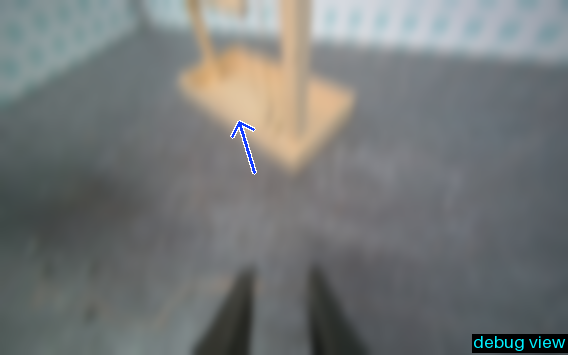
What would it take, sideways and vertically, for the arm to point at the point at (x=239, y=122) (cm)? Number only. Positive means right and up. (-6.7, 1.1)
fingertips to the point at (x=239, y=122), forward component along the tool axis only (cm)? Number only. 25.5
